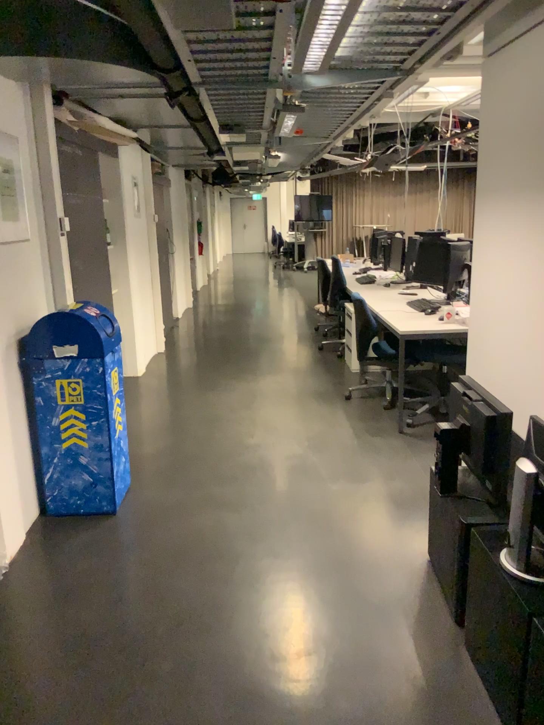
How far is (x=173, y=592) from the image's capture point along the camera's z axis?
250cm

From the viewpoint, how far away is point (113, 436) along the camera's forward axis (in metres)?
3.17

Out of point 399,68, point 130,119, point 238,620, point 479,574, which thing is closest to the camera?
point 479,574

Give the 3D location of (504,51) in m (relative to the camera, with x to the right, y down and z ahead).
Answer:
(0.80, -1.04, 2.06)

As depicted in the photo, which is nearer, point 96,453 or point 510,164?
point 510,164

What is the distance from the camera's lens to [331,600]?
7.96 ft

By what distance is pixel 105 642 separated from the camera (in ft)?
7.26

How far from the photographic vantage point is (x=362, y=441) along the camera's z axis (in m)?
4.09

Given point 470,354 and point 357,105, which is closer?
point 470,354

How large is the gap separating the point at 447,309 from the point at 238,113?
6.45 ft

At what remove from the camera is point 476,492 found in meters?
2.28

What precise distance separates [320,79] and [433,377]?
2453 mm

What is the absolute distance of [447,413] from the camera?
2.46 metres

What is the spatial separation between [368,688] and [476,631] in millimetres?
401

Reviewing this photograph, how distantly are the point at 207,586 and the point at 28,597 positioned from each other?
0.73 metres

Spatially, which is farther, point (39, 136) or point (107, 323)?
point (107, 323)

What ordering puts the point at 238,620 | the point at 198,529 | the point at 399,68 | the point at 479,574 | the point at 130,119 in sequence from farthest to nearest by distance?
the point at 130,119, the point at 198,529, the point at 399,68, the point at 238,620, the point at 479,574

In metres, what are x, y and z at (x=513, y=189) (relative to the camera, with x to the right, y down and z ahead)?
(0.87, -0.59, 2.17)

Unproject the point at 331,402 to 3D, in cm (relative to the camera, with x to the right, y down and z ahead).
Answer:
(49, 39, 490)

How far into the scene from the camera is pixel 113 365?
127 inches

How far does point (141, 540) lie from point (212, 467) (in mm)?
884

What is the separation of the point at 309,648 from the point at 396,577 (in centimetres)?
57

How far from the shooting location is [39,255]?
311 centimetres
